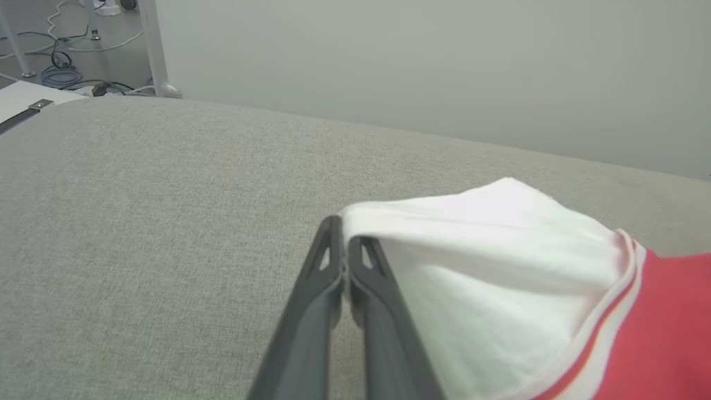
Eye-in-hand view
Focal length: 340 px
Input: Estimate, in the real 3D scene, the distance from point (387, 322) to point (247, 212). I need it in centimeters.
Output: 21.5cm
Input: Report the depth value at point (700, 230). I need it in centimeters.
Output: 38.5cm
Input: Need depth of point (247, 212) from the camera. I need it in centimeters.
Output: 26.5cm
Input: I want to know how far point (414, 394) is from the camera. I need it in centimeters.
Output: 5.9cm
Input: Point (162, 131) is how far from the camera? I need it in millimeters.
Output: 329mm
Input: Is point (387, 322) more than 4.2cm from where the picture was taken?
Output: Yes
